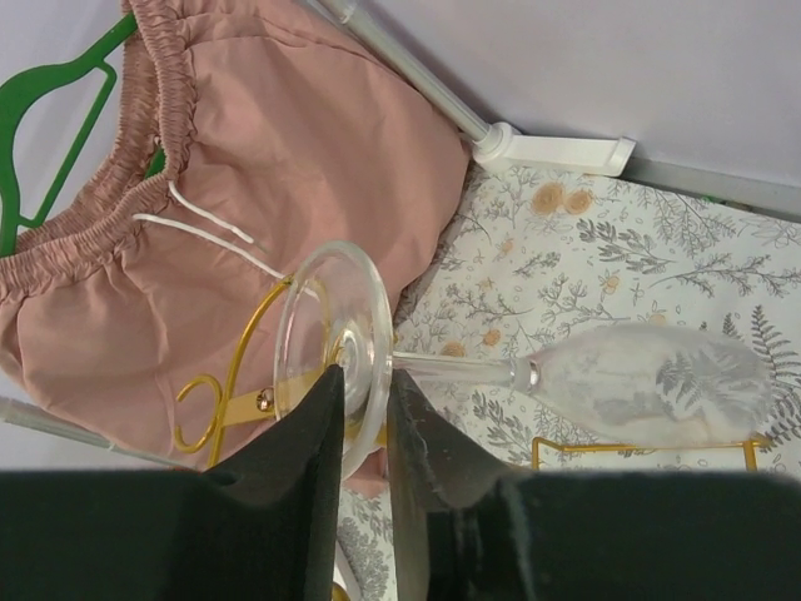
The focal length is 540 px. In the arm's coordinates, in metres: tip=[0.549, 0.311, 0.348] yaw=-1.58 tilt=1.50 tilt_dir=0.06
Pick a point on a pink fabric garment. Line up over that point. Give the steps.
Pink fabric garment: at (316, 153)
Spot straight below the gripper: (754, 536)
Gap right in the image ≈ -0.194 m
Gap up in the image ≈ 0.348 m
Image right, in the arm's axes = (cos(yaw), sin(yaw)) = (cos(-1.58), sin(-1.58)) = (-0.009, -1.000)
Image up, in the arm's axes = (-sin(yaw), cos(yaw)) = (1.000, -0.009)
Move = gap right * image right + gap up * image up = -0.194 * (-0.009, -1.000) + 0.348 * (1.000, -0.009) = (0.350, 0.191) m
Goal = tip + move = (0.549, 0.311) + (0.350, 0.191) = (0.899, 0.502) m
Distance to move = sqrt(0.350^2 + 0.191^2) = 0.399 m
Lined up to begin with (within 0.02 m)? 0.399 >= 0.02, so no
